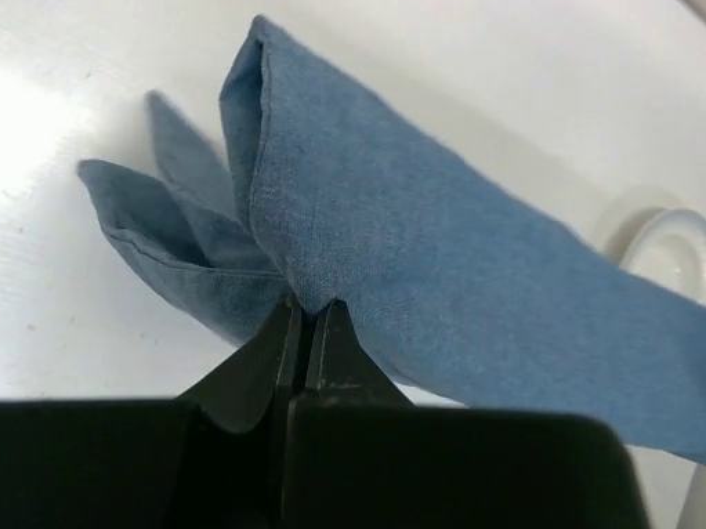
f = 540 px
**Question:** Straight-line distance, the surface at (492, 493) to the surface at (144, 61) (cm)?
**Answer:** 41.9 centimetres.

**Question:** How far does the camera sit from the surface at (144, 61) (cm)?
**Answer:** 38.3 centimetres.

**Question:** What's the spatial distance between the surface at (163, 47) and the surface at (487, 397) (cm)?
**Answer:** 32.9 centimetres.

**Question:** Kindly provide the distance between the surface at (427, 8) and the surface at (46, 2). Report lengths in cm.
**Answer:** 31.4 centimetres.

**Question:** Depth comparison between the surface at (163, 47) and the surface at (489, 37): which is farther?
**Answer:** The surface at (489, 37).

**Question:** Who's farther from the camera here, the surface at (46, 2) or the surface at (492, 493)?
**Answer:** The surface at (46, 2).

